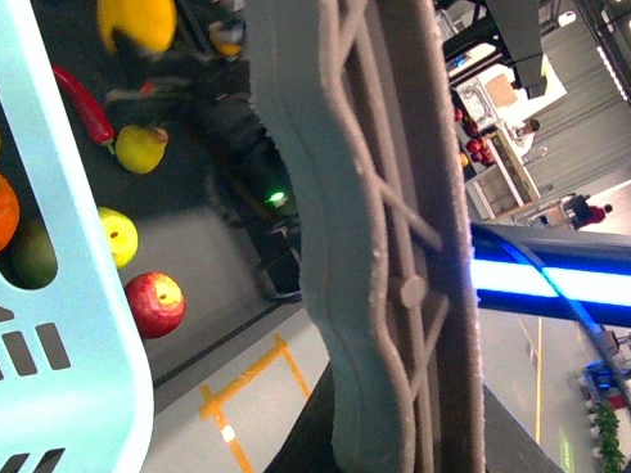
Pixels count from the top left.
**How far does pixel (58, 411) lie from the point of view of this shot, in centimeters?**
About 23.9 cm

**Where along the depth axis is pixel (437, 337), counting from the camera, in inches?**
About 2.6 in

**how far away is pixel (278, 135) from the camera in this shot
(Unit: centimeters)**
About 6.7 cm

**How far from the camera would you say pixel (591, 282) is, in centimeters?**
About 27.6 cm

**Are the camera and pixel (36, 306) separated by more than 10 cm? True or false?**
True

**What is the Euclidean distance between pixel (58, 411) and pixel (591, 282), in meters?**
About 0.278 m

